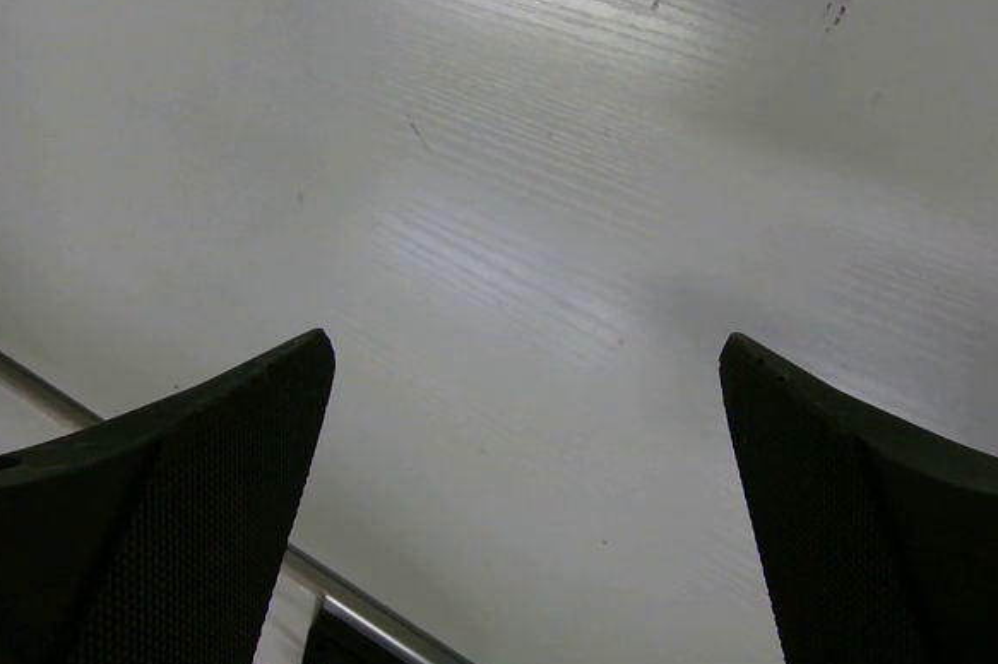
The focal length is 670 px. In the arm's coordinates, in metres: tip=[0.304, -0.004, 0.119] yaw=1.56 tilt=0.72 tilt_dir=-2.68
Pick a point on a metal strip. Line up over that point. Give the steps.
Metal strip: pixel (404, 640)
Where the gripper would land: (650, 246)
Error right in the picture ≈ -0.127 m
Error up in the picture ≈ -0.225 m
Picture right, in the arm's axes = (cos(yaw), sin(yaw)) = (cos(1.56), sin(1.56)) = (0.011, 1.000)
Picture up, in the arm's axes = (-sin(yaw), cos(yaw)) = (-1.000, 0.011)
Move = error right · picture right + error up · picture up = -0.127 · (0.011, 1.000) + (-0.225) · (-1.000, 0.011) = (0.224, -0.129) m
Goal = tip + move = (0.304, -0.004) + (0.224, -0.129) = (0.528, -0.133) m
Length of the move = √(0.224² + (-0.129)²) = 0.258 m
Lined up before moving (within 0.02 m)? 0.258 ≥ 0.02, so no
